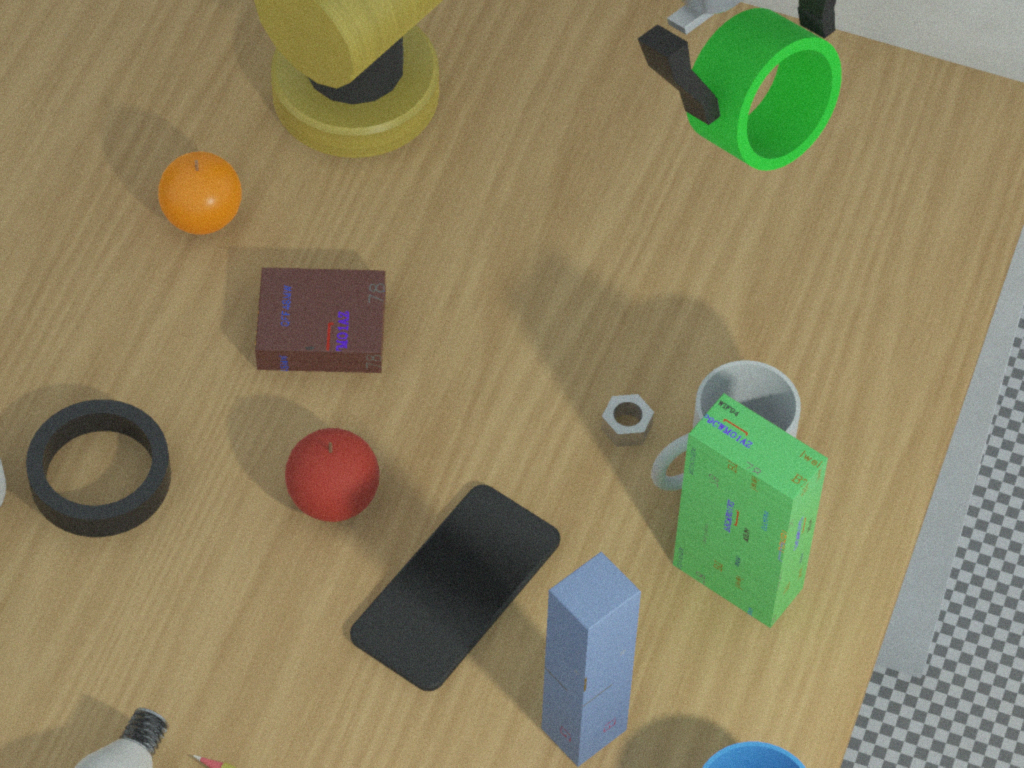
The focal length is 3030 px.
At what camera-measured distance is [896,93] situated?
2324 millimetres

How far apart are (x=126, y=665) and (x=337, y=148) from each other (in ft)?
1.478

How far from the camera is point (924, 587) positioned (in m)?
2.968

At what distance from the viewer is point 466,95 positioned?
91.17 inches

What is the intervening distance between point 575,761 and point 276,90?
1.924 ft

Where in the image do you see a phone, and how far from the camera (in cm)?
[455,587], 206.7 cm

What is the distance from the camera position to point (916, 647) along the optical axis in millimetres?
3064

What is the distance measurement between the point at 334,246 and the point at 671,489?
12.98 inches

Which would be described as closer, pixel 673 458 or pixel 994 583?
pixel 673 458

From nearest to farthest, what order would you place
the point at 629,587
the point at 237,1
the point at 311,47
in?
1. the point at 629,587
2. the point at 311,47
3. the point at 237,1

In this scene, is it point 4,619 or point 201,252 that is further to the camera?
point 201,252

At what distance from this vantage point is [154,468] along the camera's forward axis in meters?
2.098

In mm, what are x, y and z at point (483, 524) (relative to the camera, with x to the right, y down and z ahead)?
(-20, 97, 2095)

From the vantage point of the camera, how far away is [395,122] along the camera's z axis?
2258 millimetres

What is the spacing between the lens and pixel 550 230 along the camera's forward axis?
224.6 cm

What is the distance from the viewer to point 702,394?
2.073m

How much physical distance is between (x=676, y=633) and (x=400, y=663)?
18.9cm

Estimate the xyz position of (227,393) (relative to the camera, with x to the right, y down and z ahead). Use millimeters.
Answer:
(-203, 7, 2162)
